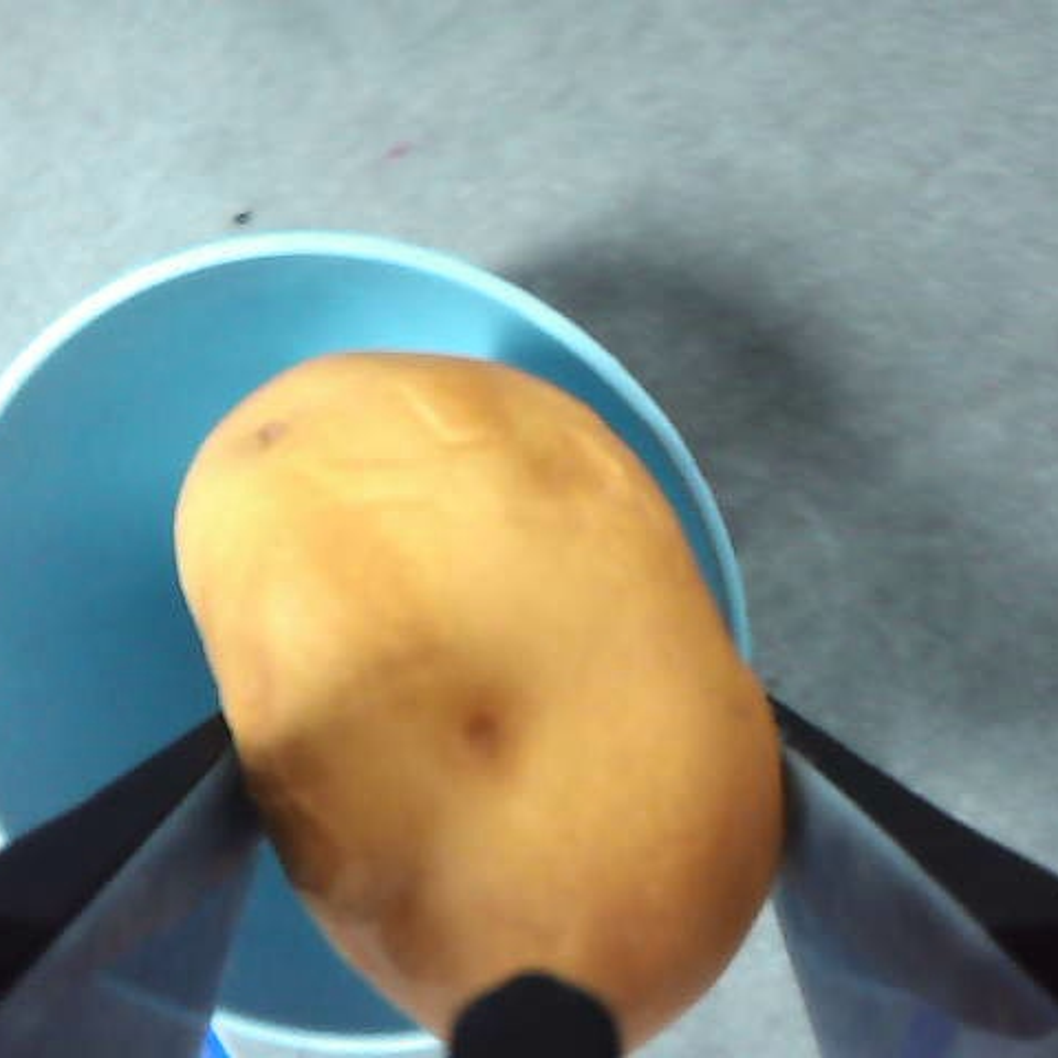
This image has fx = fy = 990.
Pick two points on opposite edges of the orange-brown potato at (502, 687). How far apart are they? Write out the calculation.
Actual size ≈ 5.0 cm
Edge pixels: (261, 810), (703, 586)
Size in the image = √((703 - 261)² + (810 - 586)²) = 496 px
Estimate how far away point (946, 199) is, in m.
0.162
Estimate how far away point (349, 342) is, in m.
0.173
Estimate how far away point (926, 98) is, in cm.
16.1
